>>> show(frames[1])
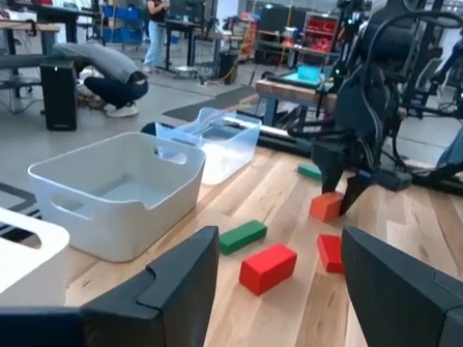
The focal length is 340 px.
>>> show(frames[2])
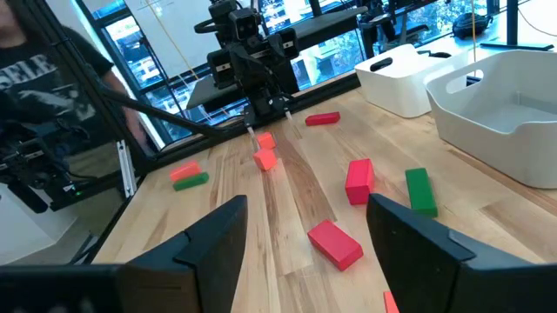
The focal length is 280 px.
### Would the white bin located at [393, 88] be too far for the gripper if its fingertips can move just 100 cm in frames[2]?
no

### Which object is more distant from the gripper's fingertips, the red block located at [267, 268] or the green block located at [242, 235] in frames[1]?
green block

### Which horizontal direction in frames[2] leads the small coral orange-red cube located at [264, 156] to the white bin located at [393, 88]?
right

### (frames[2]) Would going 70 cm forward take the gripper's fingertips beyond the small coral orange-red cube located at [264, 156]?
yes

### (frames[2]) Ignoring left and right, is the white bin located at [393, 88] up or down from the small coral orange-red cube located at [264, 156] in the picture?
up

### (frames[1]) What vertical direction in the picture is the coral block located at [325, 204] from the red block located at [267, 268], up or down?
up

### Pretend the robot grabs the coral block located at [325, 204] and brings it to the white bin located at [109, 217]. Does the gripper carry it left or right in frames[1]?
left

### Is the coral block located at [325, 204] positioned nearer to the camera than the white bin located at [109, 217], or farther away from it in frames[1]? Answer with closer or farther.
farther

